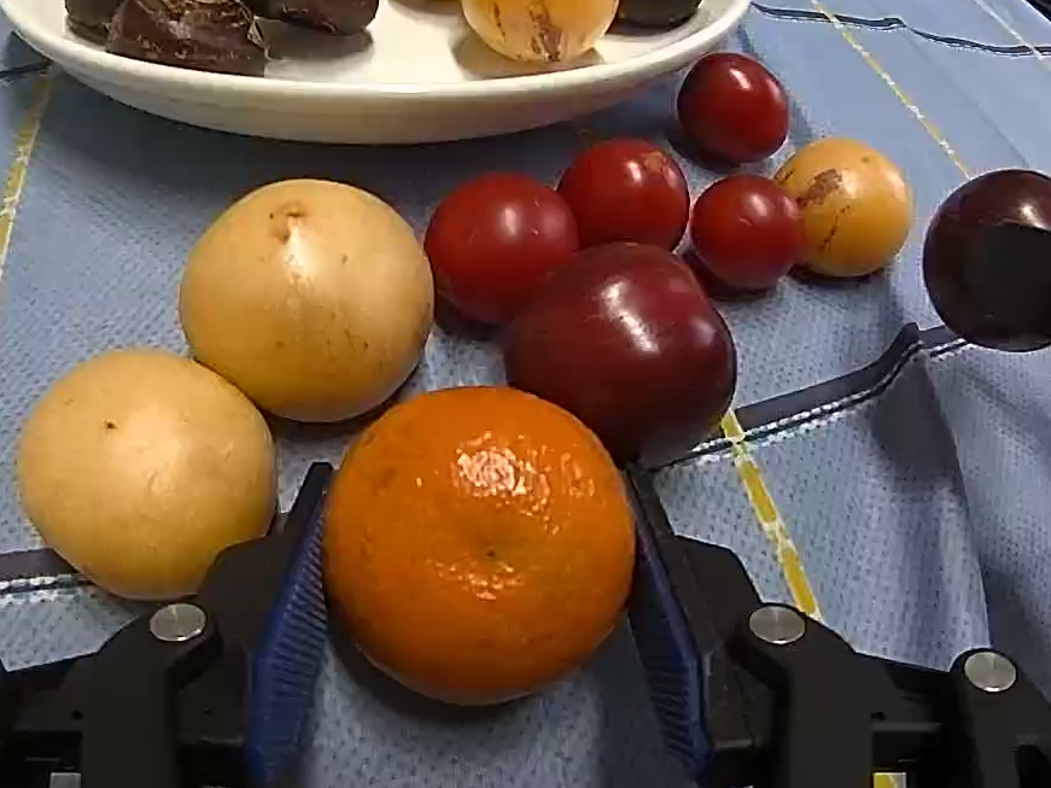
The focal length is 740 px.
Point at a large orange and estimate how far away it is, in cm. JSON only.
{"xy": [478, 542], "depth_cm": 8.8}
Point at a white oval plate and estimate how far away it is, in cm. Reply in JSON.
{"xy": [196, 105], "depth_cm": 15.3}
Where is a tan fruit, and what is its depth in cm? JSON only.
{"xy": [846, 206], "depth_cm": 16.4}
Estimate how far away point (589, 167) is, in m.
0.158
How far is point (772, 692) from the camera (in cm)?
6.8
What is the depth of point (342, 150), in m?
0.188
